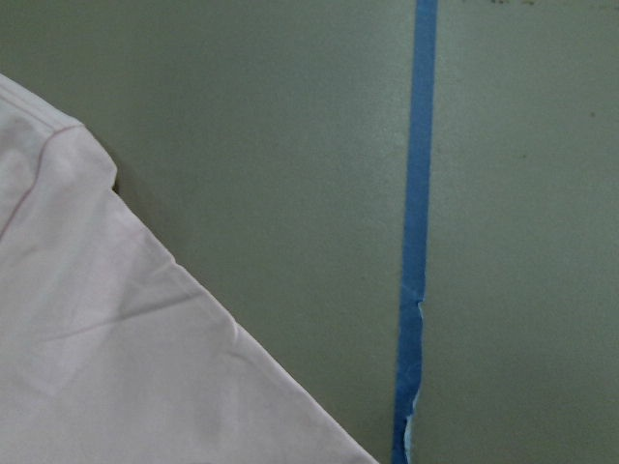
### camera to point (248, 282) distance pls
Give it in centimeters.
18.9 centimeters

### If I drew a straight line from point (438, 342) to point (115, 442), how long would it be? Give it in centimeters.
13.4 centimeters

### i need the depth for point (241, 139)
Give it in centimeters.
20.5 centimeters

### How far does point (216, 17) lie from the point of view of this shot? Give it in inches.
8.7 inches

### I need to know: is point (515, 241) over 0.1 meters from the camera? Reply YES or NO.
YES

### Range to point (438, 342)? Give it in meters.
0.180 meters

